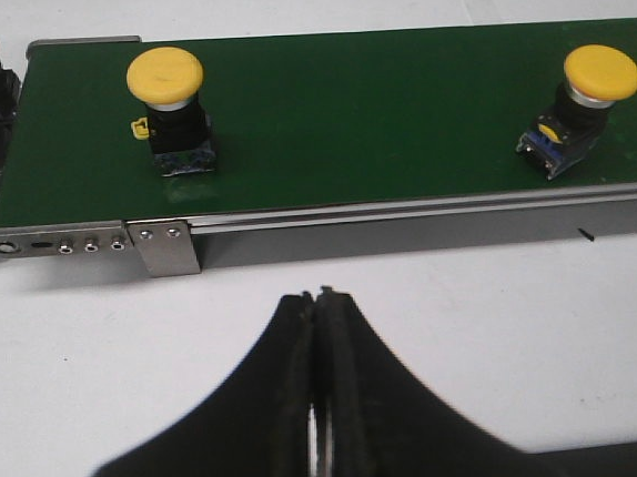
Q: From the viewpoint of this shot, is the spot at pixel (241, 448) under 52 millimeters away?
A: No.
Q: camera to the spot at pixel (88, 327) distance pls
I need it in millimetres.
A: 351 millimeters.
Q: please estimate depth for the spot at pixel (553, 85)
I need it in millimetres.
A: 376 millimeters.
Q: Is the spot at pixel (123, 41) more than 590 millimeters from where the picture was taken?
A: No.
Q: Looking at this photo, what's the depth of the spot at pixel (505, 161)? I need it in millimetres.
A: 341 millimeters.
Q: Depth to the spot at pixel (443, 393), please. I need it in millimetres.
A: 342 millimeters.
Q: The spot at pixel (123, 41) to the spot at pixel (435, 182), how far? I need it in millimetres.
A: 239 millimeters.
